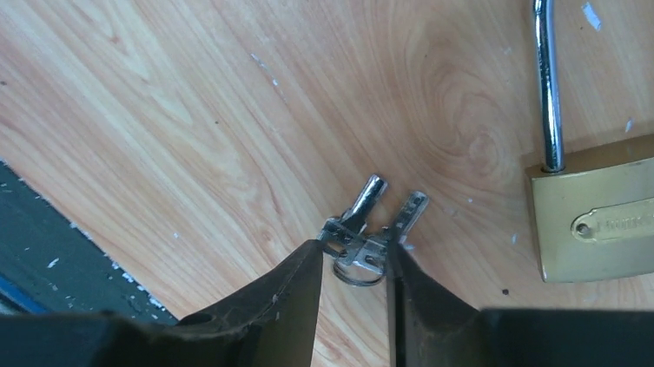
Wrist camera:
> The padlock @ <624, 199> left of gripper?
no
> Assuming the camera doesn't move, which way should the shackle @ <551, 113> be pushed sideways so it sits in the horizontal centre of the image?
left
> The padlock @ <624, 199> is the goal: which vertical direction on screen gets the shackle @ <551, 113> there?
down
